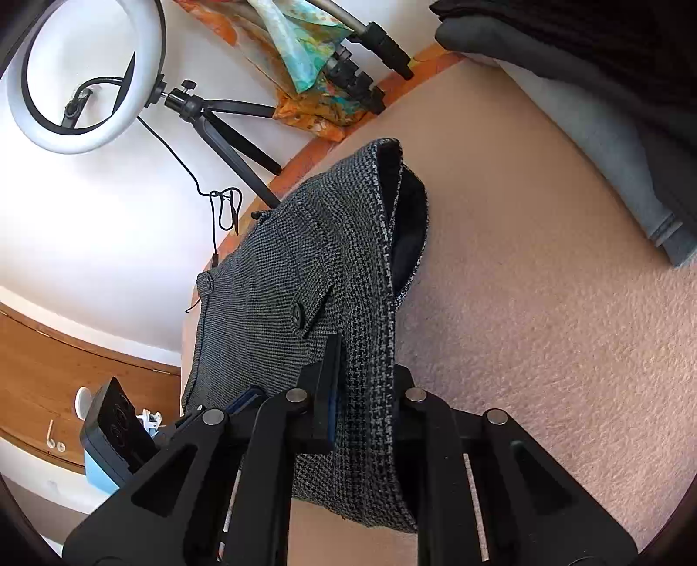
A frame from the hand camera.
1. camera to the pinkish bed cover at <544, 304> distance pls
9.0 cm from the camera.
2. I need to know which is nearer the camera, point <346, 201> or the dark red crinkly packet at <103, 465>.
There isn't a dark red crinkly packet in this view.
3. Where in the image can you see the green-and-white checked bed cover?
The camera can't see the green-and-white checked bed cover from here.
